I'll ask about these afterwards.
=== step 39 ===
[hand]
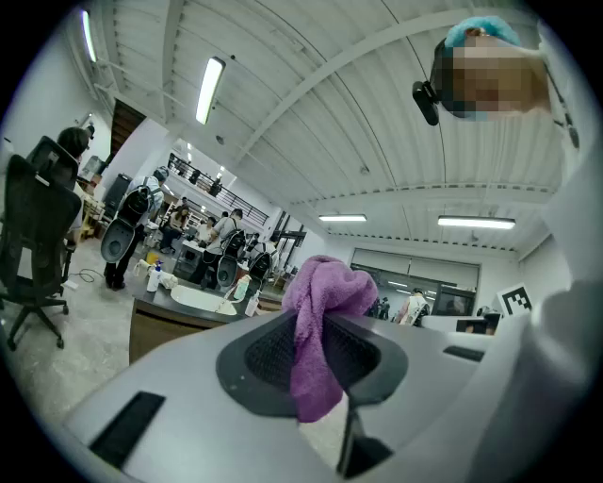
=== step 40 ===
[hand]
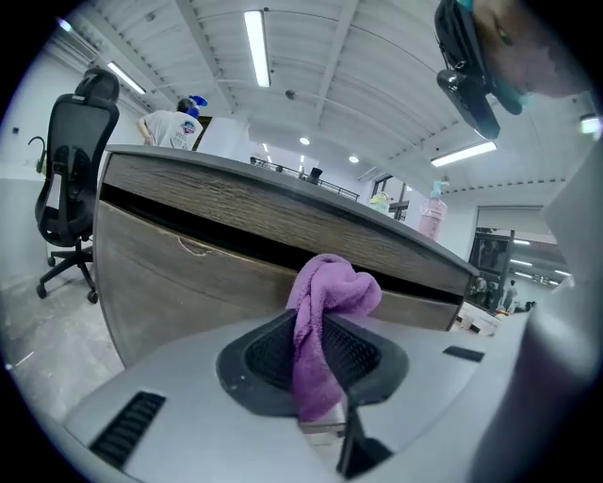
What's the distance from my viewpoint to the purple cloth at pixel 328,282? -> Around 0.10 m.
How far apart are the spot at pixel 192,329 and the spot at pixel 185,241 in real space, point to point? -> Around 0.13 m.
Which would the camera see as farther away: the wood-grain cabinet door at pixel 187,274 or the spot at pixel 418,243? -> The spot at pixel 418,243.
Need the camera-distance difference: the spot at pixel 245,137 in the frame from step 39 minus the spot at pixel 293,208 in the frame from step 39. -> Around -2.00 m.
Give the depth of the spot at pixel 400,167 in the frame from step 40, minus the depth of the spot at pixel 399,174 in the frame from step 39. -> 1.09 m.
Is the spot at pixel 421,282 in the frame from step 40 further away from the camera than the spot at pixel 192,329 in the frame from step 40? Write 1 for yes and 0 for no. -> 1
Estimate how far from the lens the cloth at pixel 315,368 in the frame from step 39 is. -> Around 0.09 m.
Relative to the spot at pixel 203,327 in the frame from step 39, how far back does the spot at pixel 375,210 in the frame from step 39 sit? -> Around 2.17 m.
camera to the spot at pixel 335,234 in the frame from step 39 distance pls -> Around 5.02 m.
